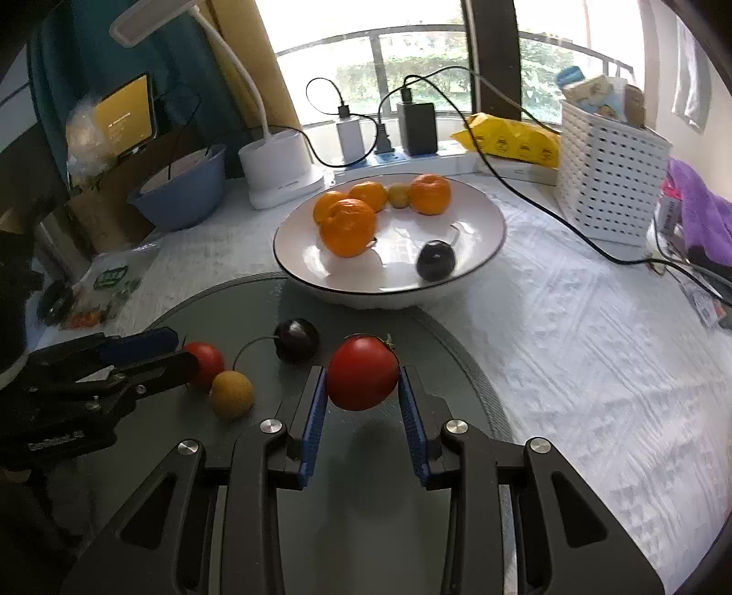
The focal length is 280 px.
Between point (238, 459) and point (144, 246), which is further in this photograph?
point (144, 246)

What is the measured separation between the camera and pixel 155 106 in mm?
331

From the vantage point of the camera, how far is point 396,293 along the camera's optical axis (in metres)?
0.144

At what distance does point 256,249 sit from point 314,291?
0.134 metres

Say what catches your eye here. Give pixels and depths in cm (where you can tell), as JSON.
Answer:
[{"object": "purple cloth", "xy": [700, 206]}, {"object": "dark plum", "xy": [296, 340], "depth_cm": 15.1}, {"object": "round grey mat", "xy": [458, 366], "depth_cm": 14.4}, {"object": "white perforated basket", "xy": [609, 183]}, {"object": "white bowl", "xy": [499, 229], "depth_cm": 17.7}, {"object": "small yellow fruit", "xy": [231, 394], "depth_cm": 13.3}]

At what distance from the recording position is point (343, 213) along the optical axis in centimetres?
19.0

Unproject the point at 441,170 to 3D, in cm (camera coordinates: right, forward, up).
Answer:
(9.6, 30.6, 15.6)

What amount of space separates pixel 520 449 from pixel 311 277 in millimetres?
163

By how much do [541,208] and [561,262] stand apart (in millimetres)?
61

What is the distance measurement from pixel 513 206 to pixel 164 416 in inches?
13.78

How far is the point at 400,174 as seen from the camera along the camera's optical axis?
263 mm

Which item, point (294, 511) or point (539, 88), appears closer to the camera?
point (294, 511)

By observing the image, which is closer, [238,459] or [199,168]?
[238,459]

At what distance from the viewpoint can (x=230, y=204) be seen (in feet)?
1.180

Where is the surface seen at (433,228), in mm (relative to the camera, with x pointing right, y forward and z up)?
(61, 227, 60)

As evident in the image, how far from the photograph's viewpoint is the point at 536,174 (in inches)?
10.43

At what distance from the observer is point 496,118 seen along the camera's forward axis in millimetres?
258

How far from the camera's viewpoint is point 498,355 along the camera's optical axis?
0.477ft
